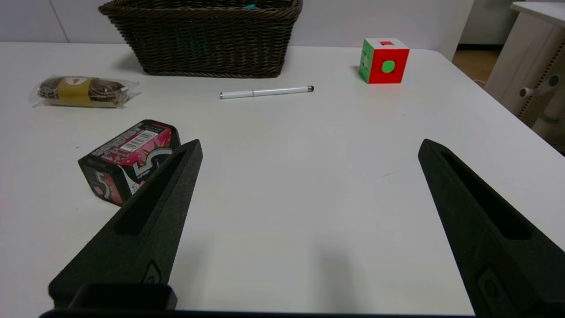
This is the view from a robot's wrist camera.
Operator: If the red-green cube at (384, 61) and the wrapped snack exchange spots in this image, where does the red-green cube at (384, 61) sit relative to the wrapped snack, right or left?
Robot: left
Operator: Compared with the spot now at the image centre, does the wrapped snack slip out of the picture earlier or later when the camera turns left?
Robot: later
